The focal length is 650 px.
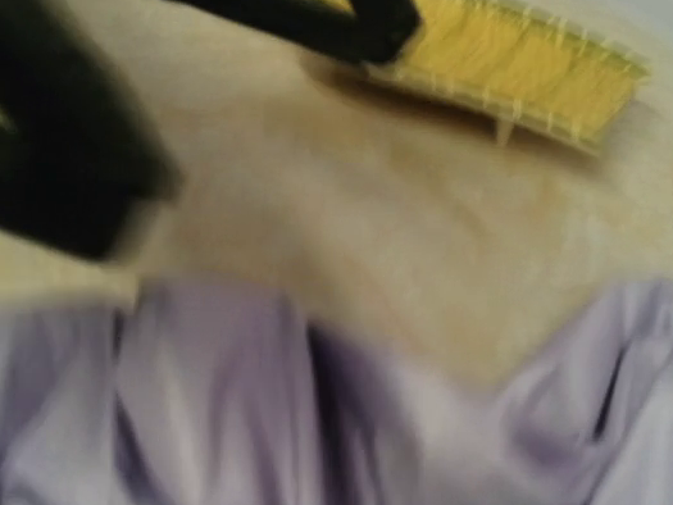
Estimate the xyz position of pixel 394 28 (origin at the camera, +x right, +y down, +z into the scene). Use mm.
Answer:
(13, -52, 147)

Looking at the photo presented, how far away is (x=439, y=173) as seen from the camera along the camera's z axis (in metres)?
0.309

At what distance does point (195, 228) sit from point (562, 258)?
152 mm

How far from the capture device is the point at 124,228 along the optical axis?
0.069 metres

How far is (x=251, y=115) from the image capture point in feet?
1.109

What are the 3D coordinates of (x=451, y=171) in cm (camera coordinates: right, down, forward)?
(5.6, -3.9, 31.3)

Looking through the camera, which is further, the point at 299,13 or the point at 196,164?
the point at 196,164

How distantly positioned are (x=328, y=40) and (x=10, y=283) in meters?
0.150

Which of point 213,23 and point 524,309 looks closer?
point 524,309

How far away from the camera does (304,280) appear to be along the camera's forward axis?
24.2 cm

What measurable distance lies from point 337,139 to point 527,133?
4.26 inches

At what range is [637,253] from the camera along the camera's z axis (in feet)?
0.903

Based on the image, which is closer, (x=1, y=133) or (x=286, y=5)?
(x=1, y=133)

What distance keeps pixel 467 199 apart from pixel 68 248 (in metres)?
0.240

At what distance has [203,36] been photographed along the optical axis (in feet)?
1.383

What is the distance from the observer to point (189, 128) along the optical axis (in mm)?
322

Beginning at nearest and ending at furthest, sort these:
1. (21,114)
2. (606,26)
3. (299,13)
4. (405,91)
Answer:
(21,114) → (299,13) → (405,91) → (606,26)

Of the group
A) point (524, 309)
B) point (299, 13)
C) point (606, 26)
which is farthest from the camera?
point (606, 26)

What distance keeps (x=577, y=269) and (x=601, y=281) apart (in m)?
0.011

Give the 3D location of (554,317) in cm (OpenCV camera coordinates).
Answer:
(8.2, 2.4, 23.8)

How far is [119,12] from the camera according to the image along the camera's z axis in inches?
17.88

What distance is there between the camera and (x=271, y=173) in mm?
296
